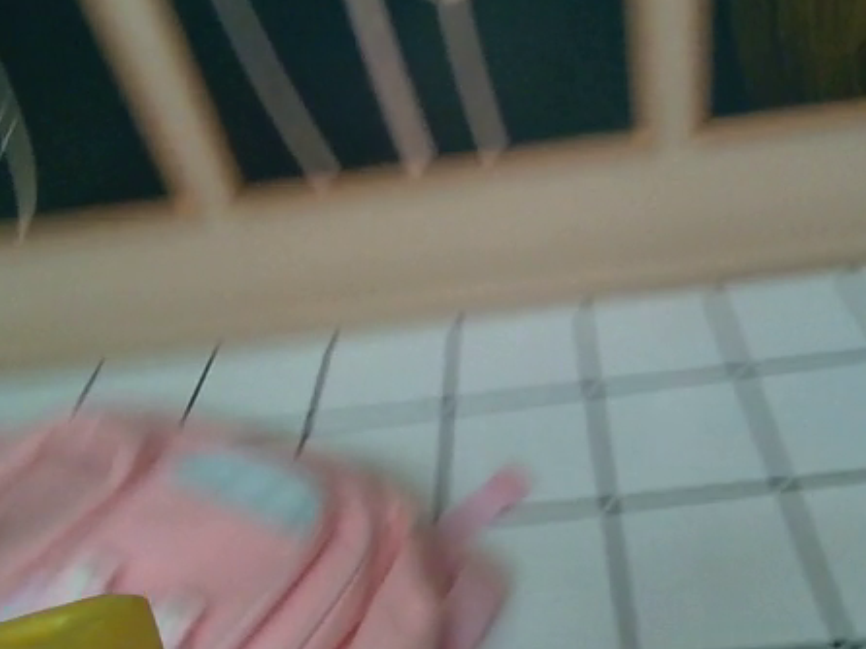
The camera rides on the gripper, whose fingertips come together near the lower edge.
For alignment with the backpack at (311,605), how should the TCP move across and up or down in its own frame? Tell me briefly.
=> Move 9.6 cm to the left and 18.7 cm down.
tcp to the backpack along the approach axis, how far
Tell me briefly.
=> 19.2 cm along the approach axis.
